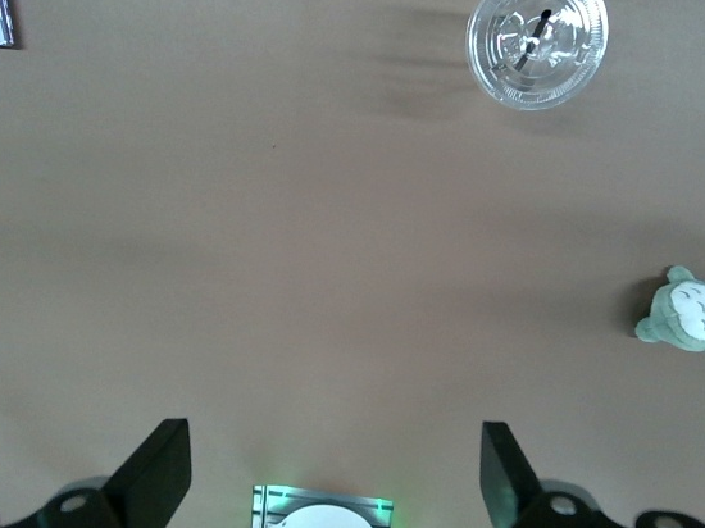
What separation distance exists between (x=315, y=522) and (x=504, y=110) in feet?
1.85

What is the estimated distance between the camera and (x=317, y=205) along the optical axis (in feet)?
1.79

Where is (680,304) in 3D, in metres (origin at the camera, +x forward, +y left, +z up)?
(0.499, -0.341, -0.042)

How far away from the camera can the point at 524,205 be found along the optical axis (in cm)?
53.0

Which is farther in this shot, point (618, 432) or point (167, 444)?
point (618, 432)

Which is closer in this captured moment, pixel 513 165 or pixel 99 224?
pixel 513 165

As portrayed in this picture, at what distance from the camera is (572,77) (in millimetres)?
348

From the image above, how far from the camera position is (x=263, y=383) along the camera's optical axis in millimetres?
636

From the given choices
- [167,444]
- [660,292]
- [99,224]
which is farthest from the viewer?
[99,224]

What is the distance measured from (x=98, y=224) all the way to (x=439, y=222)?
38.5 cm

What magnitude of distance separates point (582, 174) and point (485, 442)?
45.2 centimetres

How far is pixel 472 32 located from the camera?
0.35 meters

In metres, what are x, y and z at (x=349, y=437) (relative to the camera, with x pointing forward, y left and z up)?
(0.659, 0.004, -0.229)

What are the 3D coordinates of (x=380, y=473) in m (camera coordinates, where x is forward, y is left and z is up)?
(0.678, -0.038, -0.285)

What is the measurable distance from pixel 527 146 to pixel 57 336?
1.978 feet

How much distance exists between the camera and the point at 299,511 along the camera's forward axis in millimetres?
683

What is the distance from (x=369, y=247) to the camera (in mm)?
560

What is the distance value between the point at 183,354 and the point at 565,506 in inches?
23.15

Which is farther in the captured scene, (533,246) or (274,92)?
(533,246)

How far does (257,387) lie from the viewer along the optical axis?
2.097ft

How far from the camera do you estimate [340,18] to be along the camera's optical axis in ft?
1.56

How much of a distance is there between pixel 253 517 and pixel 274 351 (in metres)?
0.28

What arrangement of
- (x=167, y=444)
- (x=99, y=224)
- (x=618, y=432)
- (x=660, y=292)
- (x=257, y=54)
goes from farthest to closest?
(x=618, y=432), (x=99, y=224), (x=660, y=292), (x=257, y=54), (x=167, y=444)
